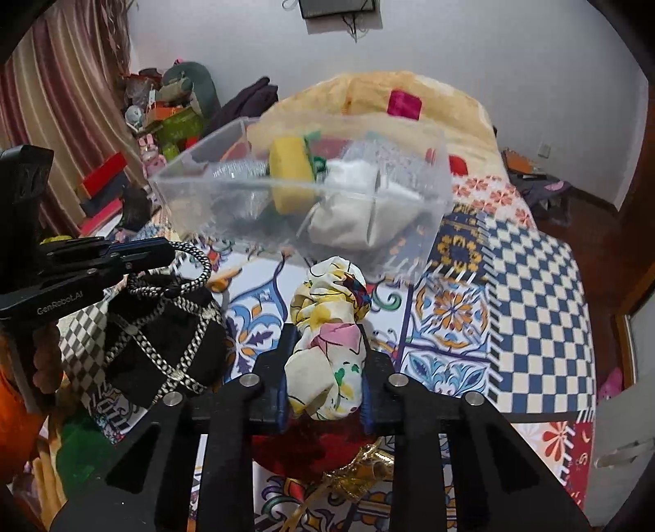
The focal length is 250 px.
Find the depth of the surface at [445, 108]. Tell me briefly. Its depth is about 49.8 cm.
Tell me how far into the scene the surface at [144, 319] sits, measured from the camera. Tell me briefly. 14.2 cm or so.
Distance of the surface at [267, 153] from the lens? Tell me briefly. I'd estimate 31.6 cm.
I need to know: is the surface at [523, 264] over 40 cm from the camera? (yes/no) no
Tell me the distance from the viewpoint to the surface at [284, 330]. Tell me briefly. Estimated at 10.9 cm.
